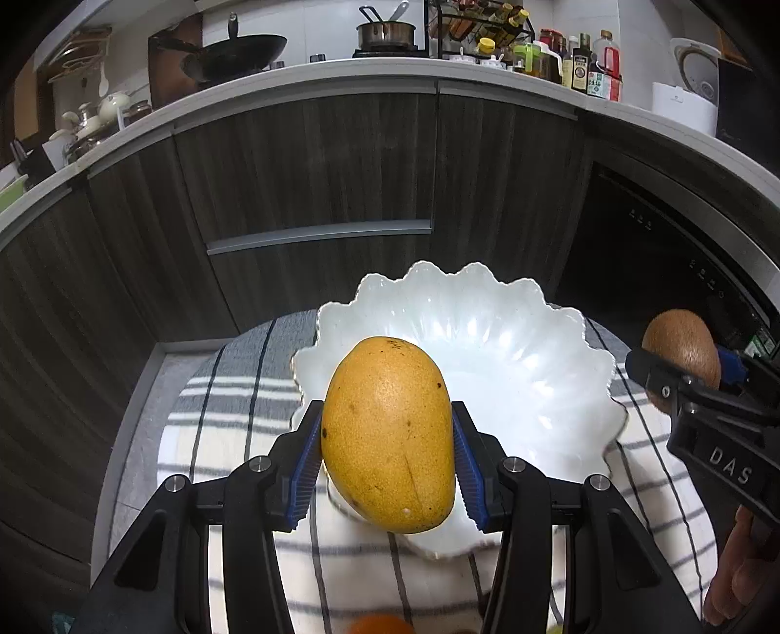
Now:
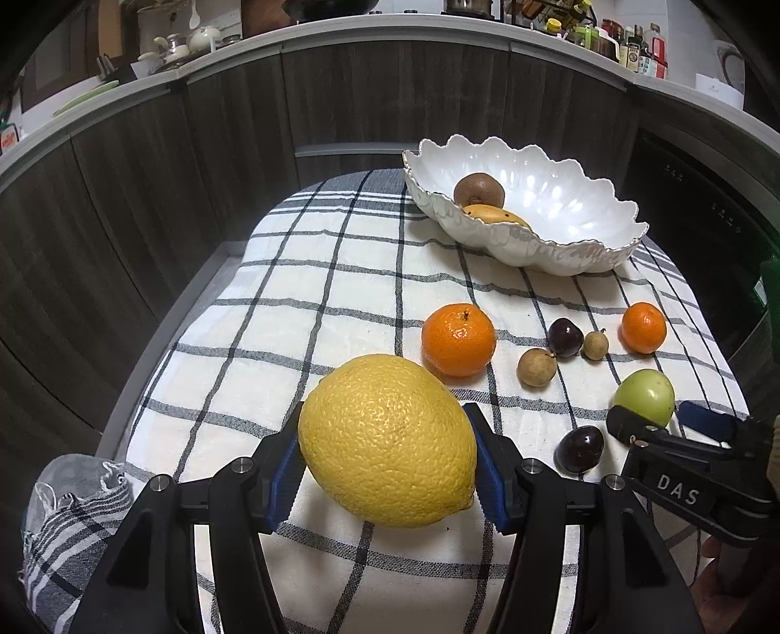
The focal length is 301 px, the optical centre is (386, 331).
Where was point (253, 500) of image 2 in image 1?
on the gripper
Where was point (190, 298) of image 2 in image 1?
[136, 410]
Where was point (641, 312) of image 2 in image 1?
hidden
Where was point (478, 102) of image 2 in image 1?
[403, 164]
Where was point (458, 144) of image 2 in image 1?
[370, 289]
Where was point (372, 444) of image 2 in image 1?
moved
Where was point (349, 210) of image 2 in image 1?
[247, 421]
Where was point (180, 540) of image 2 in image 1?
on the gripper
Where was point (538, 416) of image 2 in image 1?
out of view
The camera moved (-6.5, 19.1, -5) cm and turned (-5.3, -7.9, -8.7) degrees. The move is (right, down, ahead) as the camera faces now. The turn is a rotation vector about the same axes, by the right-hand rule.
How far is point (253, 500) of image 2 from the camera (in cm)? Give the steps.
In image 1: it moves with the camera, so can't triangulate
Estimated depth ~ 6.3 cm
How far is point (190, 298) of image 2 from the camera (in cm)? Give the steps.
In image 1: (136, 410)
Lens distortion: too large to triangulate
Estimated depth ~ 91.7 cm
